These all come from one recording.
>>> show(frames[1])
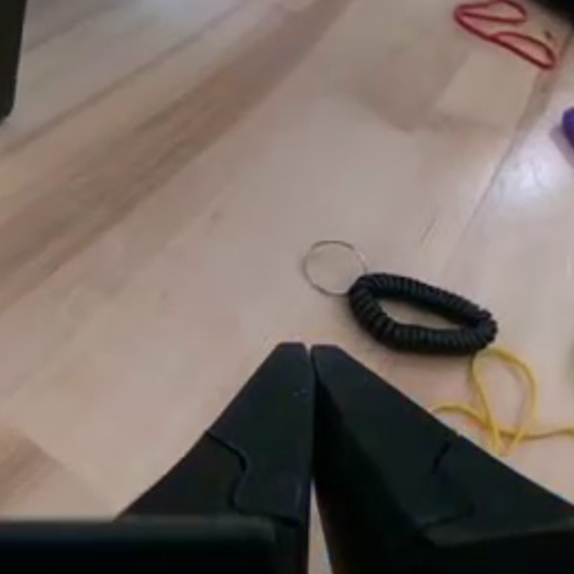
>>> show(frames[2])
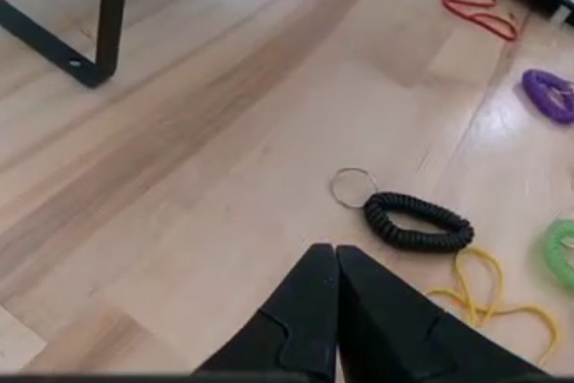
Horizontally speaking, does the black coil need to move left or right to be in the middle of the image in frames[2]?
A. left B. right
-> A
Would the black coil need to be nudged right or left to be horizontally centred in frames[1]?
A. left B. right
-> A
